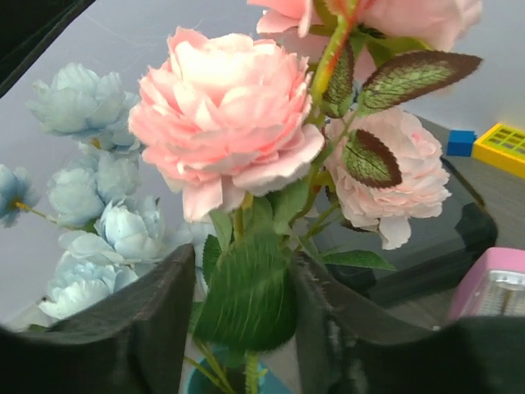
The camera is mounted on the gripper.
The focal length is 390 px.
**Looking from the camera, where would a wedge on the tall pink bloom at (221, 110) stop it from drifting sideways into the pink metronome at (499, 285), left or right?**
Right.

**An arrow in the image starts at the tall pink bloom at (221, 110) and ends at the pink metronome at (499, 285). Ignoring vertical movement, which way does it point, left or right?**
Right.

